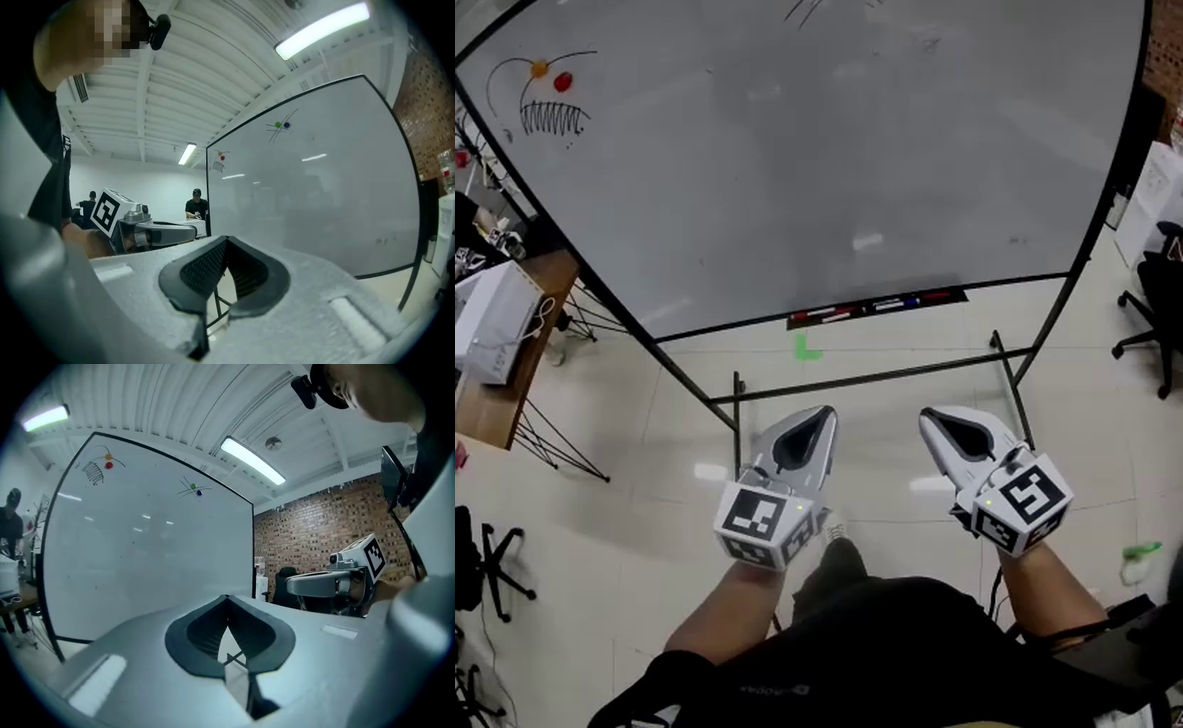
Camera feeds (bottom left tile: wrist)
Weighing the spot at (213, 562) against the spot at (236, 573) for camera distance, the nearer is the spot at (213, 562).
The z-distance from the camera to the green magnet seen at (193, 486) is 53 cm.
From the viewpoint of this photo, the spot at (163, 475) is 42 cm away.
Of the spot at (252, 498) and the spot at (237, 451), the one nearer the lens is the spot at (237, 451).
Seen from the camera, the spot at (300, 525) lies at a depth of 187 cm.
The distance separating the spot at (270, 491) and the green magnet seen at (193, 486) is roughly 248 cm.
